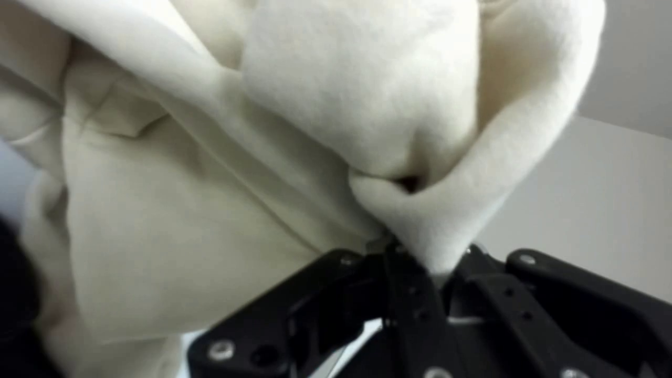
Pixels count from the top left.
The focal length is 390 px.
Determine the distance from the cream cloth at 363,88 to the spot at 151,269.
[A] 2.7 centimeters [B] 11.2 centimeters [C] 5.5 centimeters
B
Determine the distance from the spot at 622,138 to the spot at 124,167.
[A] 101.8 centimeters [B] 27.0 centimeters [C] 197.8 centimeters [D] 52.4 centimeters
A
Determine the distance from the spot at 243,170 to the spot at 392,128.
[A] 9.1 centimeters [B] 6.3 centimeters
B
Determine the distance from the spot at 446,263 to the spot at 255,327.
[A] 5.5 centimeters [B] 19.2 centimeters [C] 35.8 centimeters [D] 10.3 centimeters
A
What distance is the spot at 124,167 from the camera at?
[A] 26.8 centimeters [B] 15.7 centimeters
B
